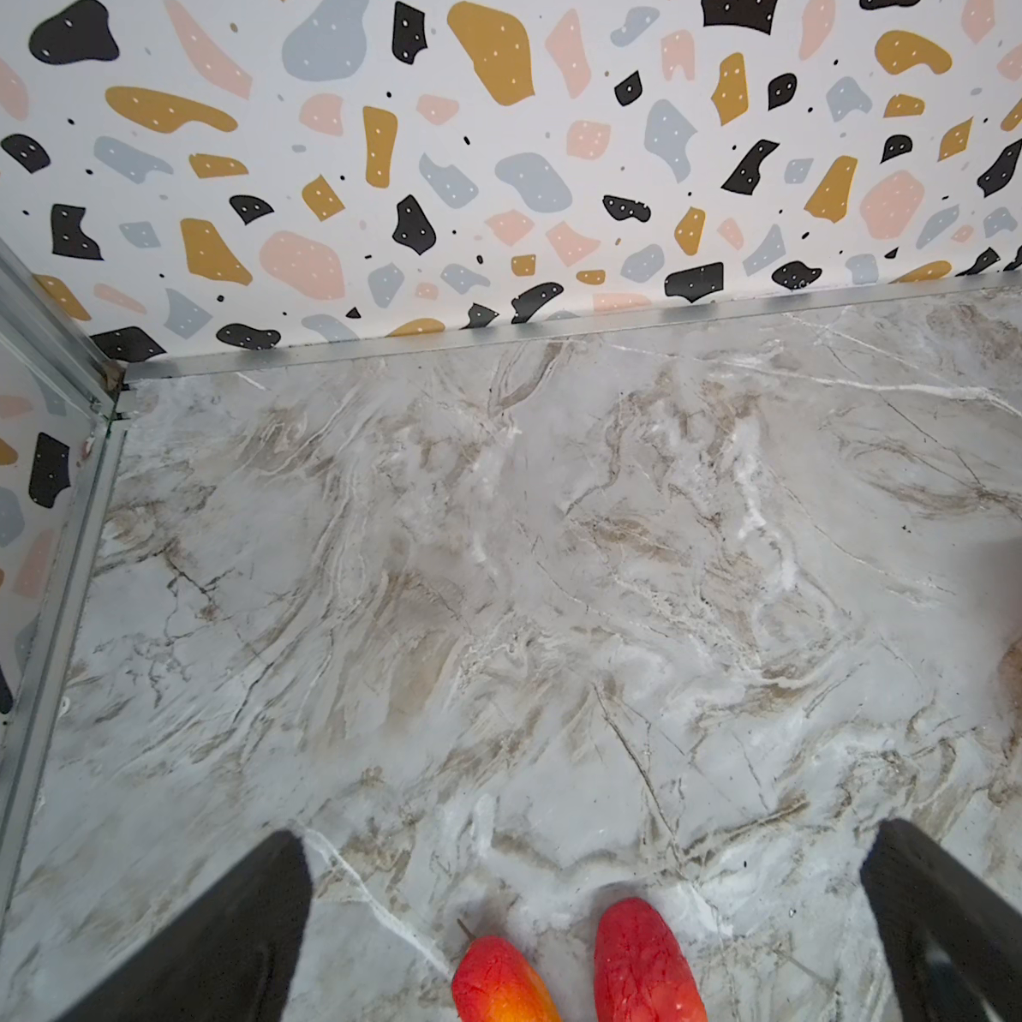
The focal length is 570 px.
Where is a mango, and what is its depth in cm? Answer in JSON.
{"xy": [499, 982], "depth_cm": 26.6}
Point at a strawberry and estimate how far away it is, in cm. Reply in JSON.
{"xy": [647, 965], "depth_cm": 26.8}
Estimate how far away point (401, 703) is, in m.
0.36
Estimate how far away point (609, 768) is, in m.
0.34
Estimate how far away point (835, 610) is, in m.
0.39
